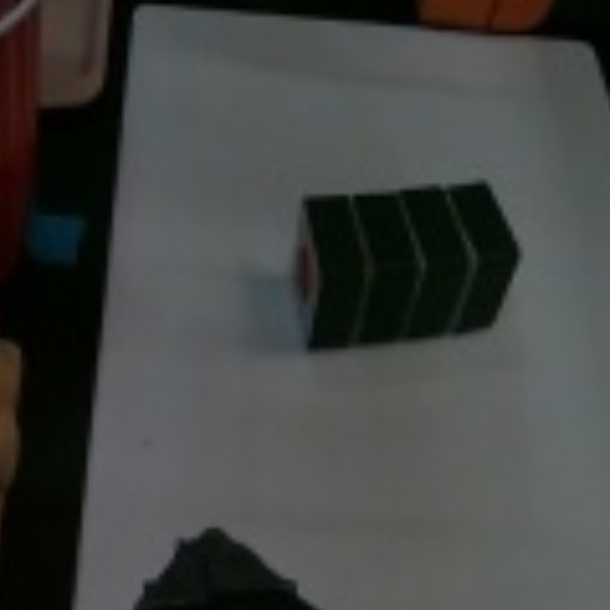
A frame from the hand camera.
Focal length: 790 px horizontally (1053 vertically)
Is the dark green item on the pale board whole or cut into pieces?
It is divided into slices that sit pressed together in a row.
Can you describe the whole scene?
A pale board with rounded corners lies on a dark surface, with a dark green, sliced block that looks like a sushi roll resting on it. A dark, jagged shape pokes in at the bottom edge, and parts of red, orange, blue and tan items show around the board. The picture is dim and blurry.
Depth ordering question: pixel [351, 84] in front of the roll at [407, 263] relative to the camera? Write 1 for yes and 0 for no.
0
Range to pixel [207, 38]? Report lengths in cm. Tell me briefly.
I'd say 52.0 centimeters.
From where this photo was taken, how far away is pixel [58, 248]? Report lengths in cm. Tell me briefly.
Around 40.6 centimeters.
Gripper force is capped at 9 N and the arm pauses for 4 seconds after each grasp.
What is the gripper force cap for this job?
9 N
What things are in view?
Pale board, dark green sliced roll, dark jagged shape, blue patch, parts of red, orange and tan items
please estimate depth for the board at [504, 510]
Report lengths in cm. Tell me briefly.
Roughly 36.0 centimeters from the viewpoint.
